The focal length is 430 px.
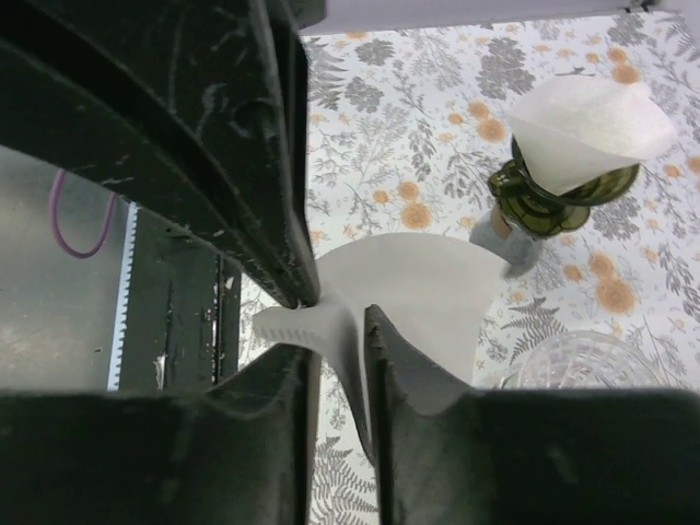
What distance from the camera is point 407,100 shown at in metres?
0.649

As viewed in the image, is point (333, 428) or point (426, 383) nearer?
point (426, 383)

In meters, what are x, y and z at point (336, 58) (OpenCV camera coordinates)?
(-0.019, -0.330, 0.685)

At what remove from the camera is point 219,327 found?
0.530 metres

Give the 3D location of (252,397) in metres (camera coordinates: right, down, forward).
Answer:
(-0.017, 0.023, 0.074)

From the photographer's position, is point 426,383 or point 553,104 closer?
point 426,383

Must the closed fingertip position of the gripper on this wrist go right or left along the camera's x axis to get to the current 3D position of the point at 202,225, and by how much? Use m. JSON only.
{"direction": "left", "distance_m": 0.031}

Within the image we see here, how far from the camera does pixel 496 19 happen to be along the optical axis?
2.353 ft

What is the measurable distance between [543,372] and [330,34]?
0.634 metres

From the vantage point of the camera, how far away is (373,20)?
2.431 ft

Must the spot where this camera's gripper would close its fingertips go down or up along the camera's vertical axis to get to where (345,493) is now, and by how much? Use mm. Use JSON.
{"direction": "down", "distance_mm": 229}

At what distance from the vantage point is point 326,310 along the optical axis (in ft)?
0.452

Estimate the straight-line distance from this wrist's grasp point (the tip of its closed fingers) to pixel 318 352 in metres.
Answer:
0.037

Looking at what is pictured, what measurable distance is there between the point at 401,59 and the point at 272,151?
675 millimetres

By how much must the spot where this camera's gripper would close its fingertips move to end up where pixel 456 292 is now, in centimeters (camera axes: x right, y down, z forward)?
(5.2, -0.4, 4.8)

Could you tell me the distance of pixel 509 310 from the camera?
1.720 ft

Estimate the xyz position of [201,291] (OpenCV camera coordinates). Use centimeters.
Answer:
(-18.6, 3.5, 54.5)

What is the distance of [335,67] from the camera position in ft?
2.225

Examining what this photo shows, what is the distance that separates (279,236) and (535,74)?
0.693 metres

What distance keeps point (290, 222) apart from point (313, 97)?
1.986 ft

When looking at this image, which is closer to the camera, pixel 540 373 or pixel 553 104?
pixel 540 373

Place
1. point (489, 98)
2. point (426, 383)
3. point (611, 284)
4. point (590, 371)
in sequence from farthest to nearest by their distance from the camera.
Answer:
point (489, 98) > point (611, 284) > point (590, 371) > point (426, 383)

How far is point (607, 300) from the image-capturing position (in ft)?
1.720

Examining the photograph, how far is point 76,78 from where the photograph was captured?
0.060 metres

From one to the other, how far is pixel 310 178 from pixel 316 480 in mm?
383

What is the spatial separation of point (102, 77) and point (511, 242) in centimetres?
47.2

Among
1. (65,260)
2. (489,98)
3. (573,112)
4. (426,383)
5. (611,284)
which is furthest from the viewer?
(489,98)
